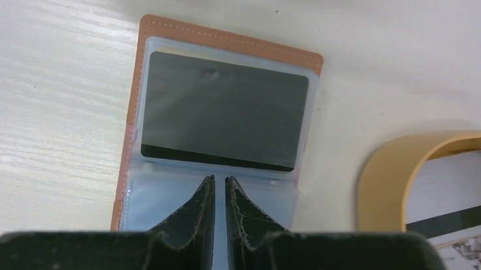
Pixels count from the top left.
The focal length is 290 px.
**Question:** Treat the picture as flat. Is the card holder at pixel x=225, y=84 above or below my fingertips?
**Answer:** above

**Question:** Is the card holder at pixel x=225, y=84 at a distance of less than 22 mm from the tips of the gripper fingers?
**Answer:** no

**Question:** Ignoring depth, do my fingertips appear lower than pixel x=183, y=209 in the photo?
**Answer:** no

